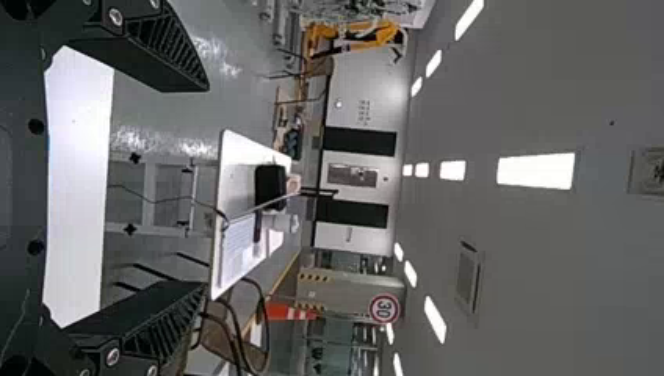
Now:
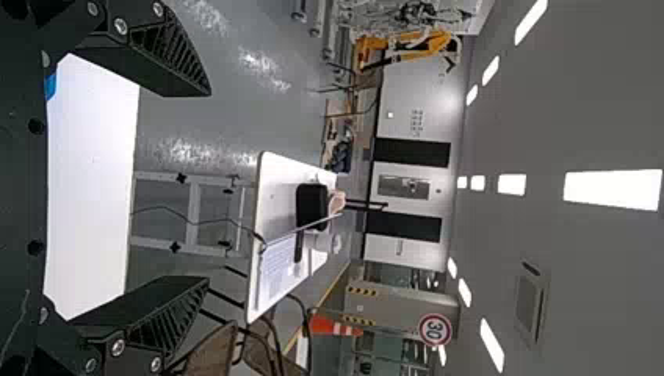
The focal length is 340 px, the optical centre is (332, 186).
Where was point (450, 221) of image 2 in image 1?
[396, 208]
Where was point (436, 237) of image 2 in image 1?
[383, 223]
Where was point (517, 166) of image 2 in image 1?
[457, 152]
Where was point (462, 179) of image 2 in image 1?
[408, 167]
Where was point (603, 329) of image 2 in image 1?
[528, 295]
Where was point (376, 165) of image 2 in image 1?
[326, 153]
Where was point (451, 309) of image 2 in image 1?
[398, 290]
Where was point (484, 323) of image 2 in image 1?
[428, 300]
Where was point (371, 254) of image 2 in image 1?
[321, 242]
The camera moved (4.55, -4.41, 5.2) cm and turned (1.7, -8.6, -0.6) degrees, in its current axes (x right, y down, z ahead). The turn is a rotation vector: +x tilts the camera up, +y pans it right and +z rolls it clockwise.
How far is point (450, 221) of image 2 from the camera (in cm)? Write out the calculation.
Same point in image 1: (396, 208)
Lens distortion: small
With the camera's turn undone = (396, 208) rotated by (-1.7, 8.6, 0.6) degrees = (451, 220)
Shift in x = 451 − 450 = 1 px, too small to triangulate
Estimated depth ≈ 963.1 cm
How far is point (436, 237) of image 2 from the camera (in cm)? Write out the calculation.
Same point in image 1: (383, 223)
Lens distortion: small
With the camera's turn undone = (383, 223) rotated by (-1.7, 8.6, 0.6) degrees = (437, 236)
Shift in x = 437 − 436 = 1 px, too small to triangulate
Estimated depth ≈ 973.0 cm
